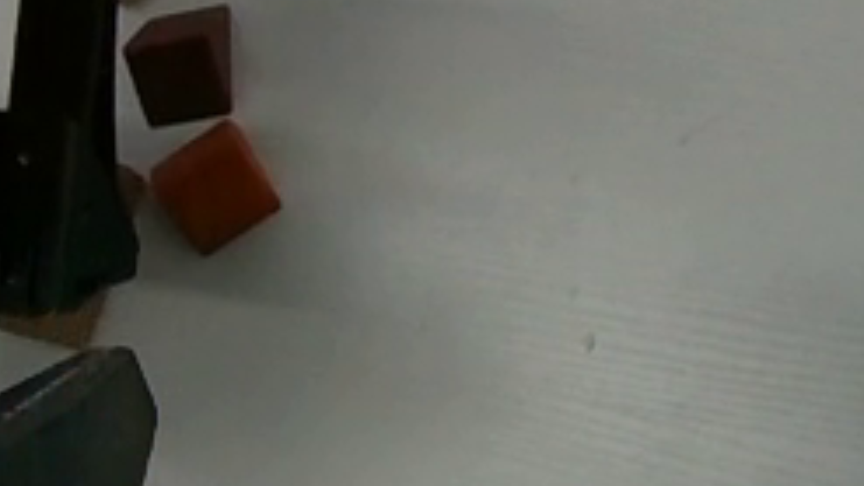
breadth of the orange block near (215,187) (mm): 33
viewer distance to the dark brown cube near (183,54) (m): 0.438
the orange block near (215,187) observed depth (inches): 16.8
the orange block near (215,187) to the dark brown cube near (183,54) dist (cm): 4.6
